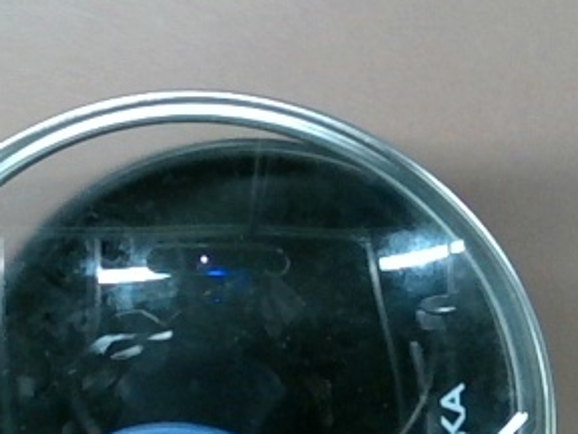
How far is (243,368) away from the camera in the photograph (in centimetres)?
18.2

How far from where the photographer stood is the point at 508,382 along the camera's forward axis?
189mm

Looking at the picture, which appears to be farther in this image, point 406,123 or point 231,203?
point 406,123

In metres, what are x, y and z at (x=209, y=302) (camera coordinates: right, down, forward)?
(-0.019, 0.020, 0.182)

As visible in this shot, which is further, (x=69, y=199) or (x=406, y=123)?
(x=406, y=123)

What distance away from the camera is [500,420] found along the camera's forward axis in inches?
7.44

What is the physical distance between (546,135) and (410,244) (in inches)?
5.63

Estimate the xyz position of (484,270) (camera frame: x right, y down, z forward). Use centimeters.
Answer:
(4.6, 1.3, 18.8)

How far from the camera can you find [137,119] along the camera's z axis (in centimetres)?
18.9

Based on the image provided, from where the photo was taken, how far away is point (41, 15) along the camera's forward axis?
286 millimetres

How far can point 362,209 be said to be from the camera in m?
0.188

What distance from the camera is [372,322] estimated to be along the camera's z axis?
188mm

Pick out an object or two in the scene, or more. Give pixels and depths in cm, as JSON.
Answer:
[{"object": "lid", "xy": [199, 332], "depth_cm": 18.1}]

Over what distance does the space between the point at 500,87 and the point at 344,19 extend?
65mm

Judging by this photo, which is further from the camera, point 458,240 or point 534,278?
point 534,278

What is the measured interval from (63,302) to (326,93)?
0.500 ft

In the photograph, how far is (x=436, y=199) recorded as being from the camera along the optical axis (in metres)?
0.188

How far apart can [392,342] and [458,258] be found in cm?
2.5
